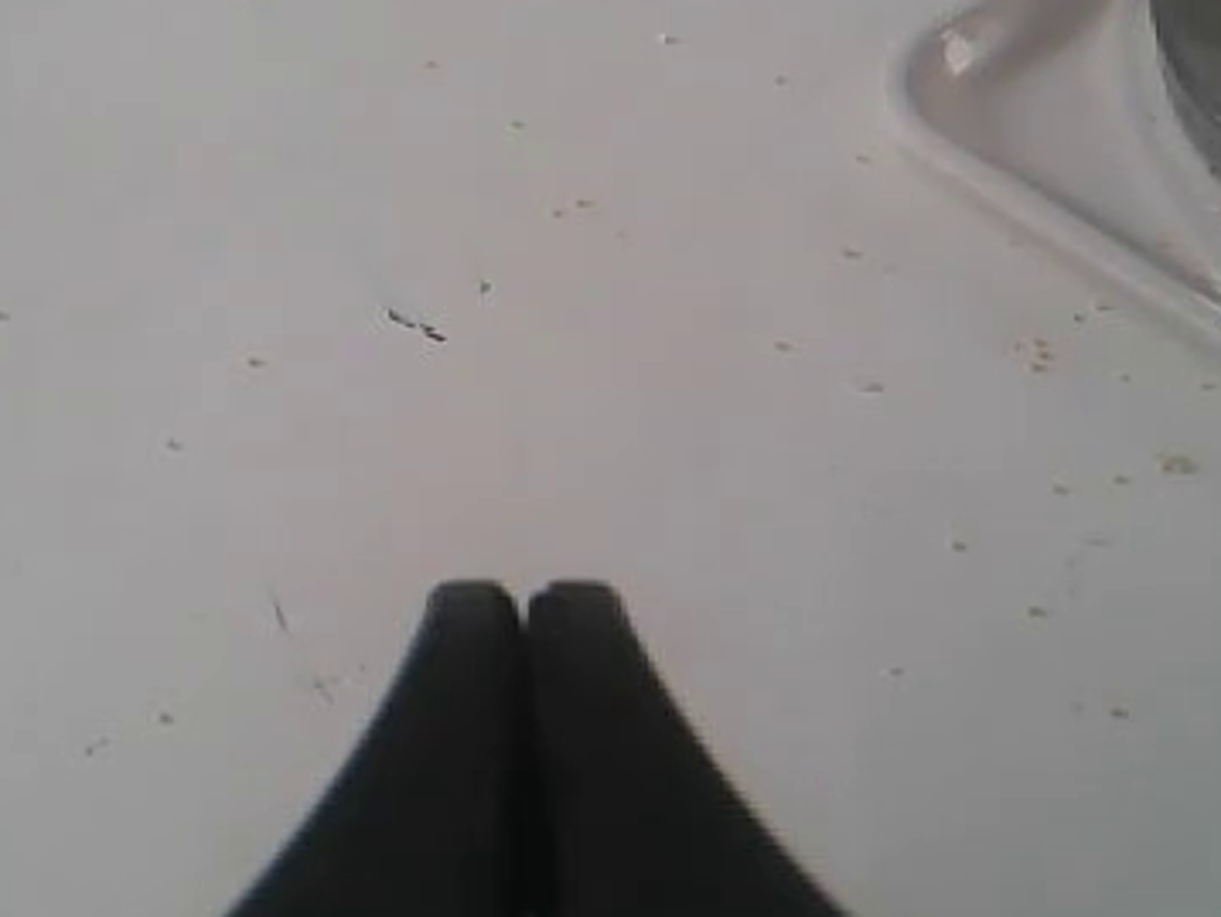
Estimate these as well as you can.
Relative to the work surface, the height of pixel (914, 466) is 0.000 m.
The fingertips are 0.129 m off the work surface.
